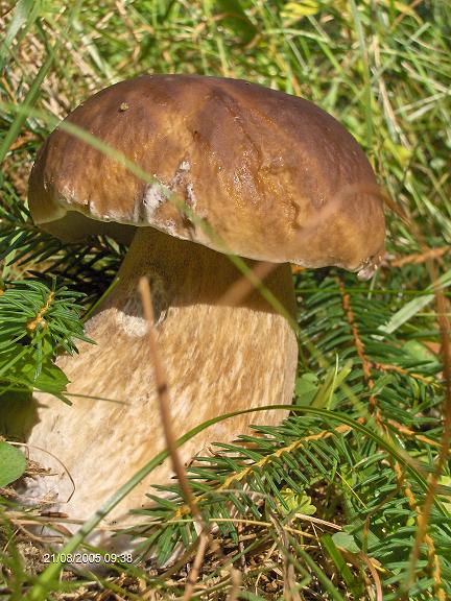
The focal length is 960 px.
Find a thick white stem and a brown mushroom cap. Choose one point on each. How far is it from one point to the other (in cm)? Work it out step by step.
Thick white stem: pixel (191, 362), depth ≈ 35.7 cm
Brown mushroom cap: pixel (217, 172), depth ≈ 31.5 cm
Offset across the image ≈ 6.6 cm
Depth offset = 35.7 - 31.5 = 4.2 cm
Straight-line distance = sqrt(offset across the image^2 + depth offset^2) = sqrt(6.6^2 + 4.2^2) = 7.8 cm
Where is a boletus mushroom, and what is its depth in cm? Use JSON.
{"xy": [188, 269], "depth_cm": 36.1}
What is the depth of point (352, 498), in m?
0.34
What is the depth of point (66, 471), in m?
0.34
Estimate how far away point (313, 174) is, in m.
0.33
